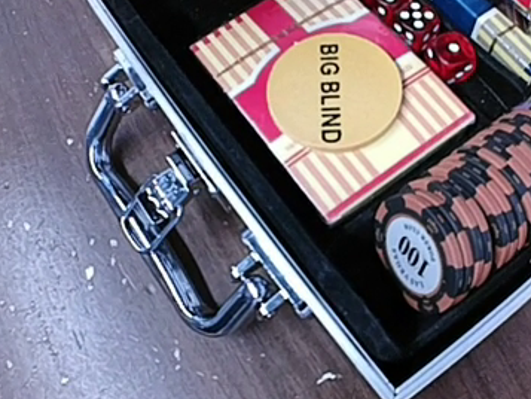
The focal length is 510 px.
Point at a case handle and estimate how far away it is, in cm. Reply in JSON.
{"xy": [149, 212], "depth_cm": 17.2}
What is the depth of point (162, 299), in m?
0.184
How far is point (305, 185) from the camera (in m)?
0.165
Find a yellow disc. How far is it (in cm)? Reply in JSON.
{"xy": [333, 94], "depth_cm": 16.7}
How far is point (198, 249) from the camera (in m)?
0.188
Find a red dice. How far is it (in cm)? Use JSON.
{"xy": [449, 52], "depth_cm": 18.3}
